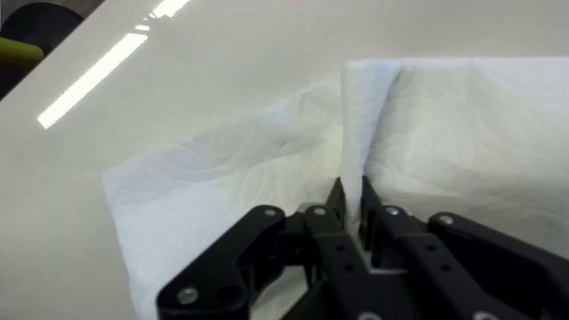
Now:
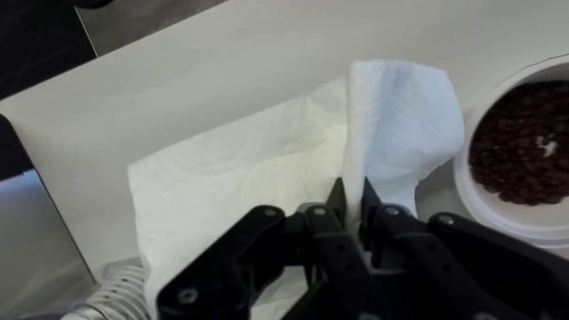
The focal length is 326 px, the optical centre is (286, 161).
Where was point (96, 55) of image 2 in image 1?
hidden
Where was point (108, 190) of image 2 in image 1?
[121, 304]
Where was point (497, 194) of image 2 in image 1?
out of view
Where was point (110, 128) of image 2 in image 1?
[99, 182]
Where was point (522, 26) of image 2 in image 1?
out of view
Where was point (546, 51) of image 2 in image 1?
out of view
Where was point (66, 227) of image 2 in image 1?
out of view
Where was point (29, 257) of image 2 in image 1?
out of view
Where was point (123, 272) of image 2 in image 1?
out of view
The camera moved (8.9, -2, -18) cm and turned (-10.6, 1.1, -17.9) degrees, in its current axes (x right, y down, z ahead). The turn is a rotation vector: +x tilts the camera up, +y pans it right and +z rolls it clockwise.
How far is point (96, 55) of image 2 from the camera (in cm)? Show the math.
In image 1: hidden, so can't triangulate
Estimated depth: about 126.9 cm
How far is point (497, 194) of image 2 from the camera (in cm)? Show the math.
In image 1: out of view, so can't triangulate
Estimated depth: about 30.6 cm
